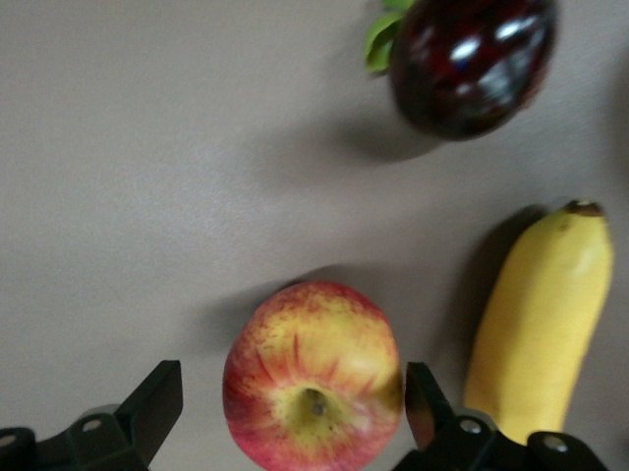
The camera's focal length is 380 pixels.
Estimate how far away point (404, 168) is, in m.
0.179
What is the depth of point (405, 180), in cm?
17.9
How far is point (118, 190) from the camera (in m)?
0.187
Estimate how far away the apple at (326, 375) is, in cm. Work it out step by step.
Actual size ~ 6.4 cm
Edges: (224, 375), (400, 375)
Size in the image = 400 - 224 = 176 px
Distance from the camera = focal length * actual size / size in the image = 380 * 6.4 / 176 = 13.8 cm
